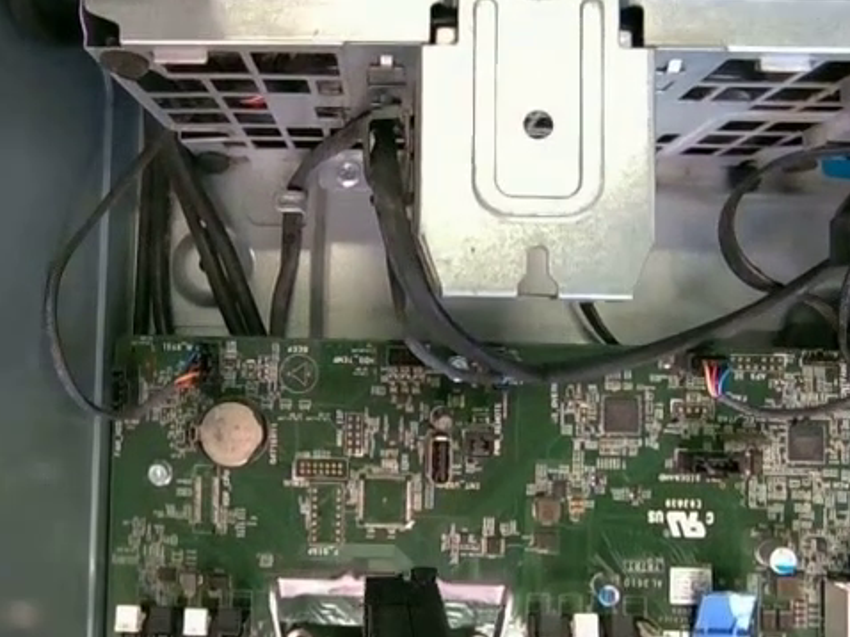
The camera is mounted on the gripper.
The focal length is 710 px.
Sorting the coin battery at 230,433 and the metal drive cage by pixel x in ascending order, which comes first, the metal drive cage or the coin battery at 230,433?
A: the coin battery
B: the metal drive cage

A

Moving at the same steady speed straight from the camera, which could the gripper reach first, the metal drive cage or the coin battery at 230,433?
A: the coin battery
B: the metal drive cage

B

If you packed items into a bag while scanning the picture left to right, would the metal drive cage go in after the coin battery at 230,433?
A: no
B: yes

B

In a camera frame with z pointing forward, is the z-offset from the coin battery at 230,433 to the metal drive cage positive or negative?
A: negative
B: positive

A

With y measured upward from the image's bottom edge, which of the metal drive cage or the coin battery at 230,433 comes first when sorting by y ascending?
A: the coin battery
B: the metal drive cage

A

